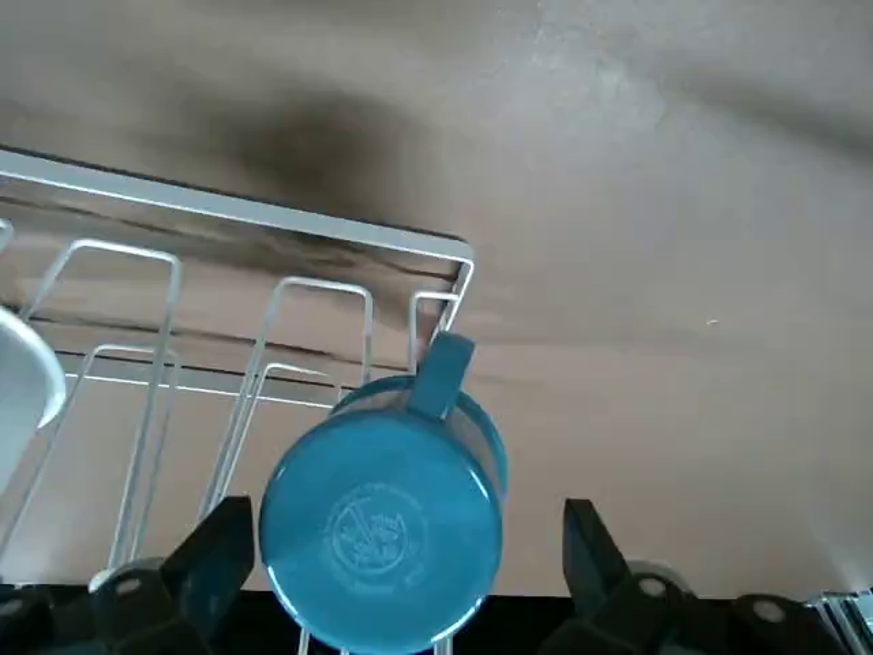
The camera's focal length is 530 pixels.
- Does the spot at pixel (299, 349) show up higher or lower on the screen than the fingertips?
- higher
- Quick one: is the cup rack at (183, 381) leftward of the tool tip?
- yes
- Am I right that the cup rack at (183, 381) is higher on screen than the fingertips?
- yes
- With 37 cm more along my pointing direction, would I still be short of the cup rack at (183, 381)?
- no
